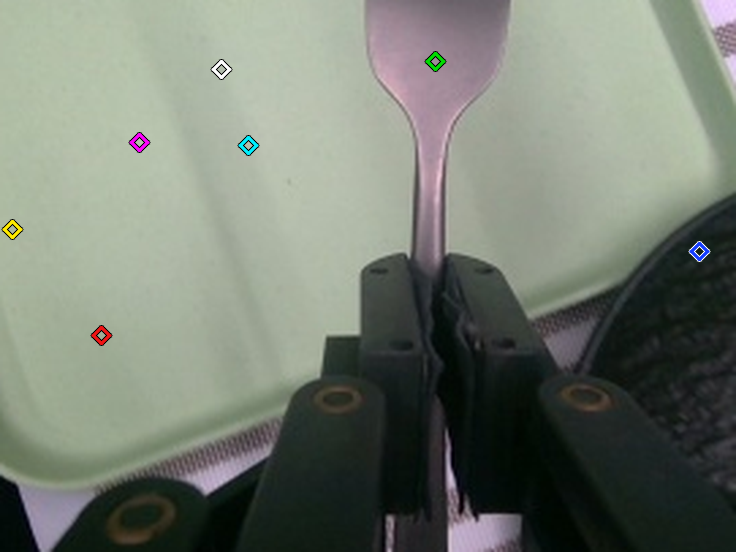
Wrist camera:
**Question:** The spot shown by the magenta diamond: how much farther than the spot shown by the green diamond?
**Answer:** 11 cm

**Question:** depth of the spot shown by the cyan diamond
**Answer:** 20 cm

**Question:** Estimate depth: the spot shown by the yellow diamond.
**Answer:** 19 cm

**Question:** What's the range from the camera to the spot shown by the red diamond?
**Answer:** 19 cm

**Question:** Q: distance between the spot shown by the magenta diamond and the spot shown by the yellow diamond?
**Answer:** 5 cm

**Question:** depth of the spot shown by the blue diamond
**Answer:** 18 cm

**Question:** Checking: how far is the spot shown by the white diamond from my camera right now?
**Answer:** 20 cm

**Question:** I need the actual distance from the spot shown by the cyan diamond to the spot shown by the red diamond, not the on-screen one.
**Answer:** 8 cm

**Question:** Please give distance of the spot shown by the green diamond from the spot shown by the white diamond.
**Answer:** 13 cm

